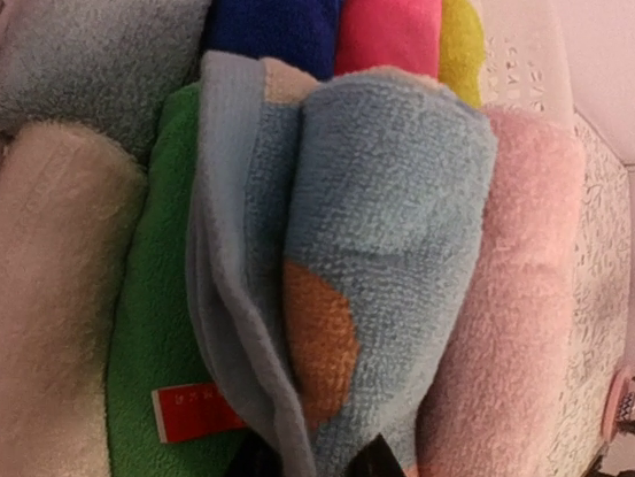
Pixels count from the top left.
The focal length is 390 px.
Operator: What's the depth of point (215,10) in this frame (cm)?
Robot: I'd say 11.4 cm.
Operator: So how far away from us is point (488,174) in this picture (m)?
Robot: Its depth is about 0.090 m.
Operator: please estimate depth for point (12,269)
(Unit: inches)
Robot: That's 3.2 in.
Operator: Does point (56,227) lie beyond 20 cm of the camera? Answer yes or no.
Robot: no
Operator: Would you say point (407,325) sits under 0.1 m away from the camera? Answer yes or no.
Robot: yes
